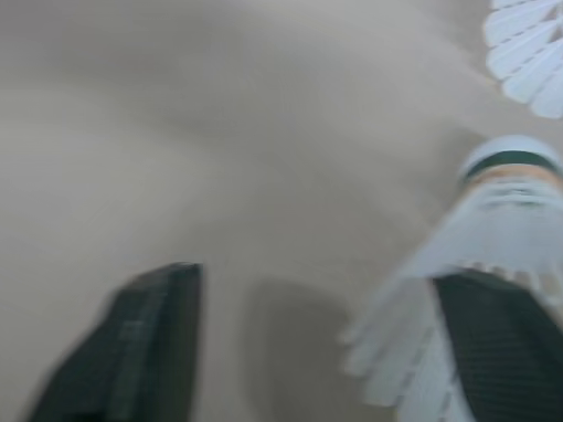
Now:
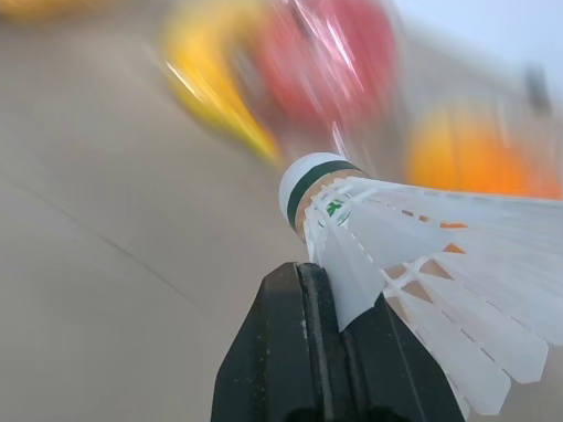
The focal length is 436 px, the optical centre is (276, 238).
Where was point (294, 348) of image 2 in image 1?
on the gripper
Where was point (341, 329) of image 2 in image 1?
on the gripper
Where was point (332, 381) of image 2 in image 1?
on the gripper
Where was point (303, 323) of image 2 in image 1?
on the gripper
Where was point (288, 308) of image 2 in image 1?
on the gripper
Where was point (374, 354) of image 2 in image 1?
on the gripper
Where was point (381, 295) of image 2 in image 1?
on the gripper
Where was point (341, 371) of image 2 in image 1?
on the gripper
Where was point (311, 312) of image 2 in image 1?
on the gripper
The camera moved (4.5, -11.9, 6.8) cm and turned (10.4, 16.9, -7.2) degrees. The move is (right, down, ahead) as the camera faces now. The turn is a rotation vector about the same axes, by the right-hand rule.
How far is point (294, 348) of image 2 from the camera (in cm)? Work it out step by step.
In image 1: it moves with the camera, so can't triangulate
Depth by eye ~ 6.3 cm
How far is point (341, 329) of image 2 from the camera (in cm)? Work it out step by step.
In image 1: it moves with the camera, so can't triangulate
Depth by eye ~ 6.7 cm
